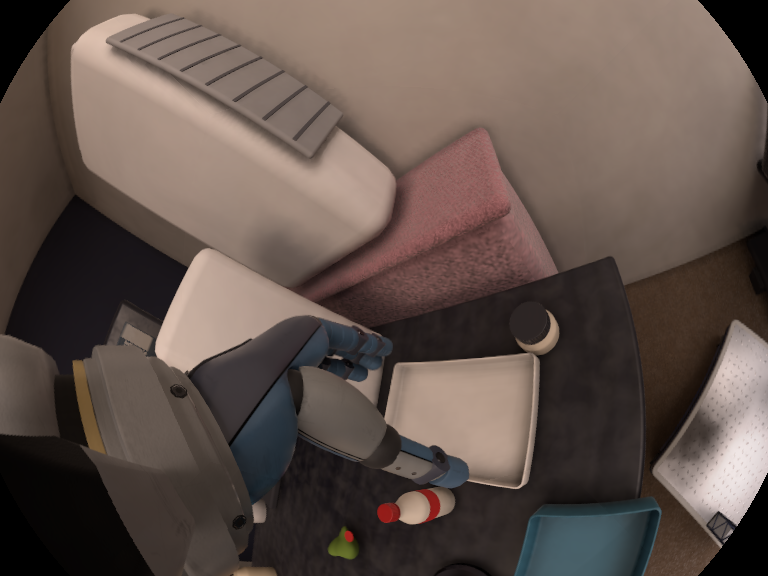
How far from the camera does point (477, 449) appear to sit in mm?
317

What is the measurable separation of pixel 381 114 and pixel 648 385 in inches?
50.64

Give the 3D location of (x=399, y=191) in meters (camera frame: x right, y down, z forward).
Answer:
(0.038, -0.234, 0.593)

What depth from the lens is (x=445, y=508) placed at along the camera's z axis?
0.27 m

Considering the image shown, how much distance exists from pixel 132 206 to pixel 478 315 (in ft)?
5.30

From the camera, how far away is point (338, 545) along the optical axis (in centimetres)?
32.5

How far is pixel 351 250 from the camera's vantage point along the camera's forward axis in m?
0.58

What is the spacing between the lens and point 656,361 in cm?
56.7

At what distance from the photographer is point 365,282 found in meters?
0.64

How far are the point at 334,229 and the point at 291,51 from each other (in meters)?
0.42

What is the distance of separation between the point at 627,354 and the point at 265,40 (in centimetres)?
84.6

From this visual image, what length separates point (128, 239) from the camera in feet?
3.42

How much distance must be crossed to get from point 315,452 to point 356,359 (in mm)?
605

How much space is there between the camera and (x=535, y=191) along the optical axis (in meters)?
0.58

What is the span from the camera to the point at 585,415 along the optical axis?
230 mm

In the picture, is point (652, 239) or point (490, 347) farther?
point (652, 239)

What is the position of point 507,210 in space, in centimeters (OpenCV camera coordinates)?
(18.5, -11.6, 34.3)

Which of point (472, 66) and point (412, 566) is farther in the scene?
point (472, 66)

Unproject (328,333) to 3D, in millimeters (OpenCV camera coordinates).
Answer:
(-28, 23, 125)

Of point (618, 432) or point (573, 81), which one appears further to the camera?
point (573, 81)

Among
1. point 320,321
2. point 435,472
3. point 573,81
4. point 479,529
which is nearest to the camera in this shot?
point 435,472

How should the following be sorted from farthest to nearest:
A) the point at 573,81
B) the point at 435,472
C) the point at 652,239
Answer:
the point at 652,239, the point at 573,81, the point at 435,472

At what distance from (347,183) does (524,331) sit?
380 mm
